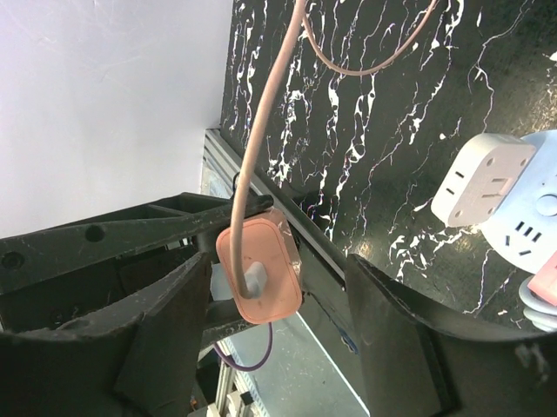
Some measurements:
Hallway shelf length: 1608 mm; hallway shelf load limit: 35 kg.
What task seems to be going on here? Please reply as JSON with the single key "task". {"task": "handling an orange-and-white object that has a pale cord running across it"}
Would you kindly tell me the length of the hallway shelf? 1608 mm.
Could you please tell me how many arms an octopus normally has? An octopus normally has eight arms.
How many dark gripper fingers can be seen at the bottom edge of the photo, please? There are two dark gripper fingers at the bottom edge.
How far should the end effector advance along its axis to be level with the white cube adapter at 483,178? 74 millimeters or so.
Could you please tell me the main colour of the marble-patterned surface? The marble-patterned surface is mainly black, with white veins.
